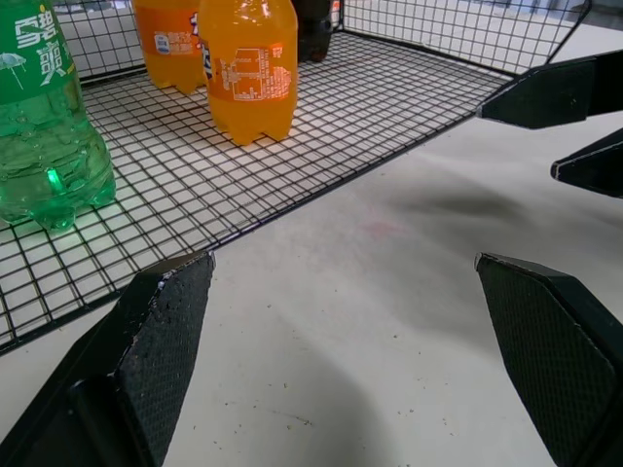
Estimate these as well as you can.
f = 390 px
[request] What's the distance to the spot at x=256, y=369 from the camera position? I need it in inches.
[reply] 5.5 inches.
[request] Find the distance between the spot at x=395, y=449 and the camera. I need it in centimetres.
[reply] Somewhere near 11.9 centimetres.
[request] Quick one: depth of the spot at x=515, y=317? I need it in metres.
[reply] 0.084 metres, roughly.
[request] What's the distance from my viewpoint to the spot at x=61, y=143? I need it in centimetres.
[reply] 17.6 centimetres or so.
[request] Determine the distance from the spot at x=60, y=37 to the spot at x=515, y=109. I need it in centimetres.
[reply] roughly 20.6 centimetres
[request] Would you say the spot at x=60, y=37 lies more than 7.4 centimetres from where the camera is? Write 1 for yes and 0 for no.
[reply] 1
